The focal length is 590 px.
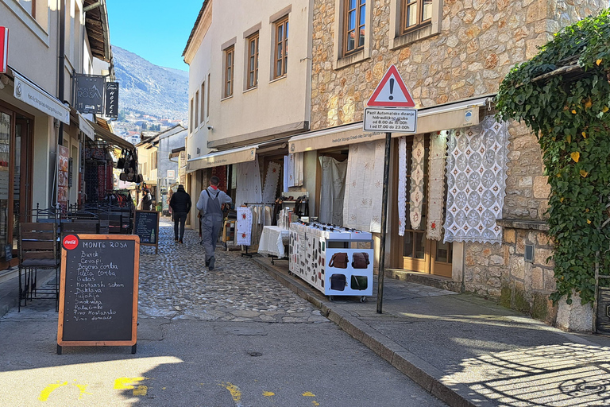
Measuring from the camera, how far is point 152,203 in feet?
98.1

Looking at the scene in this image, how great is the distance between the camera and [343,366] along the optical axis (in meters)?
5.21

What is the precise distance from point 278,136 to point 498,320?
9343 millimetres

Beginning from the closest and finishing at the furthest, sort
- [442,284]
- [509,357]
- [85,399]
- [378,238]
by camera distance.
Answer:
[85,399], [509,357], [442,284], [378,238]

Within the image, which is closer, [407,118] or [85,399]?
[85,399]

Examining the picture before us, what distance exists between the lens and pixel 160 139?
4984 cm

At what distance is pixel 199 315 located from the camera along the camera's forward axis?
719 centimetres

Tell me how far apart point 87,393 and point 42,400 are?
0.31 metres

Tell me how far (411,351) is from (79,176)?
14.3 meters

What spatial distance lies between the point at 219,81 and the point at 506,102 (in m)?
14.2

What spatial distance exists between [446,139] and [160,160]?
45.1 metres

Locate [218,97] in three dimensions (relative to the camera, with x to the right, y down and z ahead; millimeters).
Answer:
(-2875, -3506, 19375)

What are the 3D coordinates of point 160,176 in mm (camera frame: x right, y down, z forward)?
(-12661, -2407, 51469)

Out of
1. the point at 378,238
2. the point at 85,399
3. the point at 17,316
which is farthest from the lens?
the point at 378,238

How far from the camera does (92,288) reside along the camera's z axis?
517cm

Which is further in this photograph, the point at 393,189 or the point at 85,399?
the point at 393,189

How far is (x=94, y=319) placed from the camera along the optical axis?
5176mm

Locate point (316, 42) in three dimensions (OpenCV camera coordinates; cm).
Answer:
(26, -364, 1325)

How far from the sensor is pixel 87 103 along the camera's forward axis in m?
13.6

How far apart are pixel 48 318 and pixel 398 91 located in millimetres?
4744

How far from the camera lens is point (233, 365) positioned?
5078 mm

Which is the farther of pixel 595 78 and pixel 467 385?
pixel 595 78

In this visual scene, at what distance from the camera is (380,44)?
10797 millimetres
